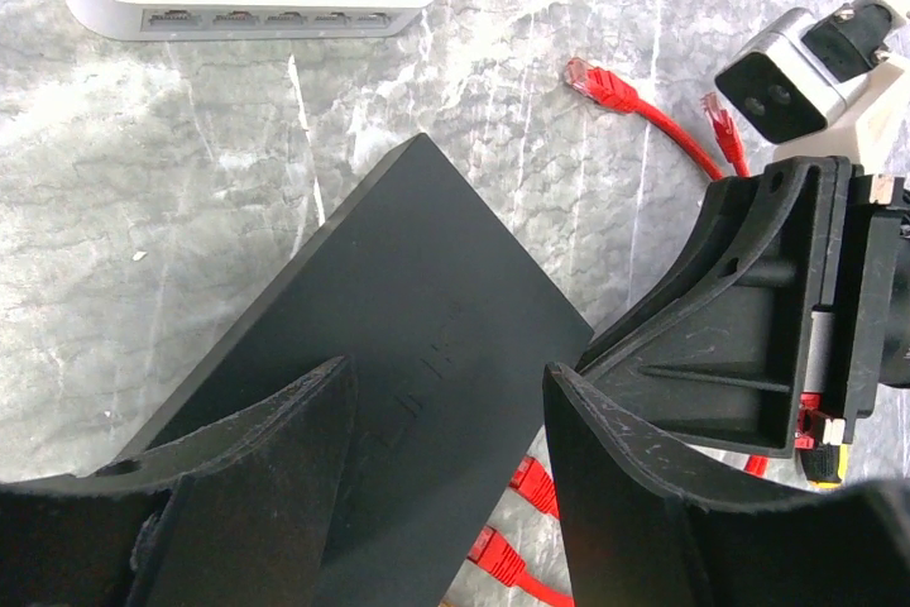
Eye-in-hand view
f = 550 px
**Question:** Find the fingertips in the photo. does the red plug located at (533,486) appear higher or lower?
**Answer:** Lower

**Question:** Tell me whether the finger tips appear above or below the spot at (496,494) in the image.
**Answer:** Above

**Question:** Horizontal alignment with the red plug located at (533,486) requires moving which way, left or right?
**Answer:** Right

